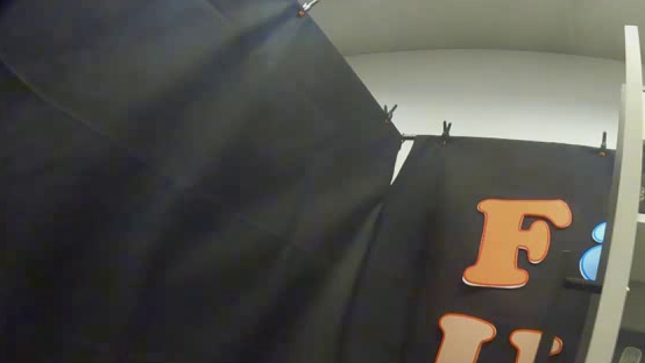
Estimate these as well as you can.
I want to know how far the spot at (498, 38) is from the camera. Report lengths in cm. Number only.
247.0
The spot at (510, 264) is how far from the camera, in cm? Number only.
82.6
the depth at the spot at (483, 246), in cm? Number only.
90.3
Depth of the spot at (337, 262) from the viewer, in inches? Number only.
36.4
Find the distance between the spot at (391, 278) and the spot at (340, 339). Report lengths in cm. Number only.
23.1
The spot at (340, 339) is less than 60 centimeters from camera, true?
no
